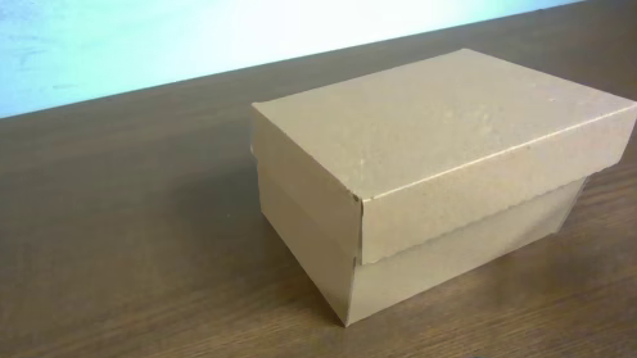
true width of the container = 16.3cm
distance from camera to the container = 21.4cm
